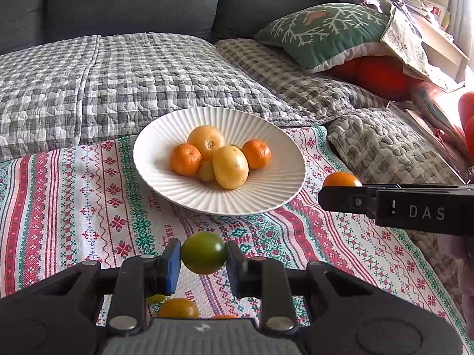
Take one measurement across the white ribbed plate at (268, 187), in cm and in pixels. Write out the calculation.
True span ≈ 20.6 cm
Edge pixels: (133, 153), (305, 168)
Apparent span = sqrt((305 - 133)^2 + (168 - 153)^2) = 173 px
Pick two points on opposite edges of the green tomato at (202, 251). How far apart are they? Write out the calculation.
True span ≈ 2.4 cm
Edge pixels: (194, 234), (213, 272)
Apparent span = sqrt((213 - 194)^2 + (272 - 234)^2) = 42 px
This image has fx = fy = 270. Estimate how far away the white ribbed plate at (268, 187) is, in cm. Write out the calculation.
Depth = focal length * true span / apparent span = 270 * 20.6 / 173 = 32.2 cm
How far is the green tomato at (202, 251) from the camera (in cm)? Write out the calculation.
Depth = focal length * true span / apparent span = 270 * 2.4 / 42 = 15.4 cm
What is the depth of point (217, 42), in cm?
78.5
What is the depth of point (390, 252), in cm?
26.4
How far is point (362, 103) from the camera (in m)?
0.477
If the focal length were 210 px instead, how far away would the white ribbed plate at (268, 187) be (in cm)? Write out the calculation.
Depth = focal length * true span / apparent span = 210 * 20.6 / 173 = 25.0 cm
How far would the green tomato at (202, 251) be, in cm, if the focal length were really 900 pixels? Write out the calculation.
Depth = focal length * true span / apparent span = 900 * 2.4 / 42 = 51.4 cm
